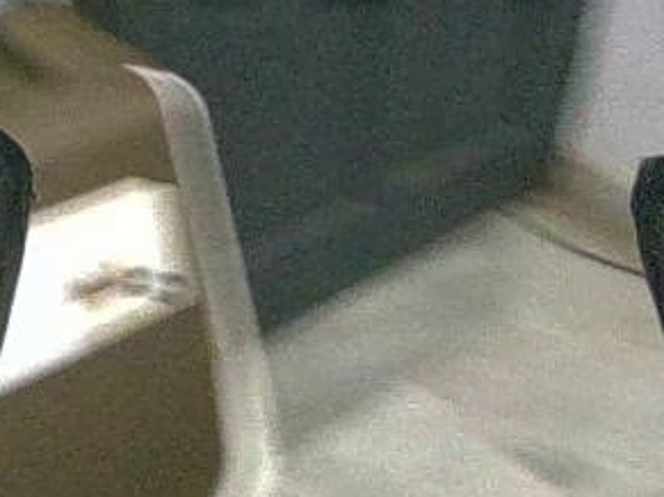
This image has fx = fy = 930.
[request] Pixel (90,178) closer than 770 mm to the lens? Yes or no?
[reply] Yes.
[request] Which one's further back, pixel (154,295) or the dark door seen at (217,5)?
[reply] The dark door seen at (217,5).
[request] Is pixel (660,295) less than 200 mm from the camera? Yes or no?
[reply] Yes.
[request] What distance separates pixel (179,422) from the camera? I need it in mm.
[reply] About 402 mm.
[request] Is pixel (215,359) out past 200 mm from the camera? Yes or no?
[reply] Yes.
